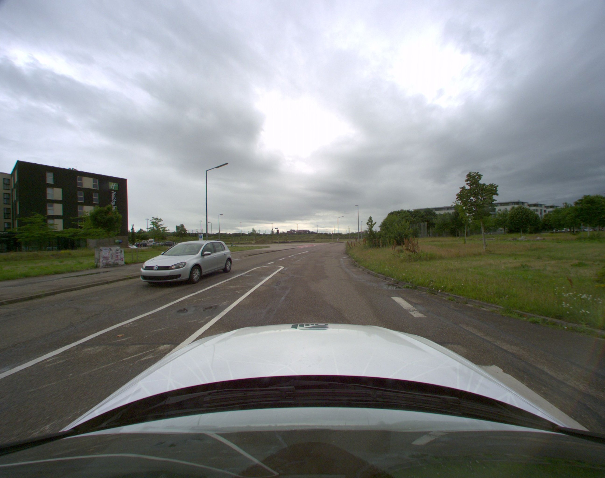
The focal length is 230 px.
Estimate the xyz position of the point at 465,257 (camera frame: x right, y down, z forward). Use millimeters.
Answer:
(8508, 1068, 12150)

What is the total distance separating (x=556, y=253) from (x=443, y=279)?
1108 cm

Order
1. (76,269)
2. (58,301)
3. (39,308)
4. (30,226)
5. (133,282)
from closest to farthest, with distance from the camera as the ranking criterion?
(39,308) < (58,301) < (133,282) < (76,269) < (30,226)

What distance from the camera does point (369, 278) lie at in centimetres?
820

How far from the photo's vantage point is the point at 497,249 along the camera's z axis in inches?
608

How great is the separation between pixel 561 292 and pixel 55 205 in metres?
67.1

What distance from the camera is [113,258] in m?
12.4

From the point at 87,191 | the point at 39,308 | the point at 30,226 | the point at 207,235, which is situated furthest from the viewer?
the point at 87,191

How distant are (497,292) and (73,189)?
66650 mm

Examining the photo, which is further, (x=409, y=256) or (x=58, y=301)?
(x=409, y=256)

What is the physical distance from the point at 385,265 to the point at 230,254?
23.4 ft

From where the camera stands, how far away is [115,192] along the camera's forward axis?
51472 mm

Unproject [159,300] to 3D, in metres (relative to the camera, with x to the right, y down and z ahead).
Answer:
(-3.66, 1.53, 5.60)

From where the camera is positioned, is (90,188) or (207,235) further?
(90,188)

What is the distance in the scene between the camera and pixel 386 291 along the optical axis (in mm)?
6123

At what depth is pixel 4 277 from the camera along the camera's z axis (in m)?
8.37

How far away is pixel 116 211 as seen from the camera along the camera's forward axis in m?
27.8

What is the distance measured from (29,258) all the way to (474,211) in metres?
36.3

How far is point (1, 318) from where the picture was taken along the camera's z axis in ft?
14.1

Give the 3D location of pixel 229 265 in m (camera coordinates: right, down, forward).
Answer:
(-3.56, 1.25, 10.47)

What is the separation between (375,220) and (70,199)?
61.4m

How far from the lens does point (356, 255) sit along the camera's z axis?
1561cm

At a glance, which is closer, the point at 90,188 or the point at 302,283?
the point at 302,283
